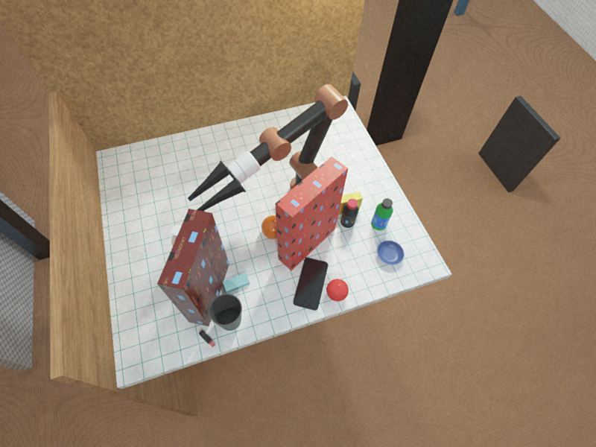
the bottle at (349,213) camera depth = 42.4 inches
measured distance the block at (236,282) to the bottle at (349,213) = 15.0 inches
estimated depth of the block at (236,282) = 40.5 inches
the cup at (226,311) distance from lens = 39.3 inches
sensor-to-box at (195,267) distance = 31.1 inches
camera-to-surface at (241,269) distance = 42.0 inches
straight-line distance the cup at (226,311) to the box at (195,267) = 10.0 inches
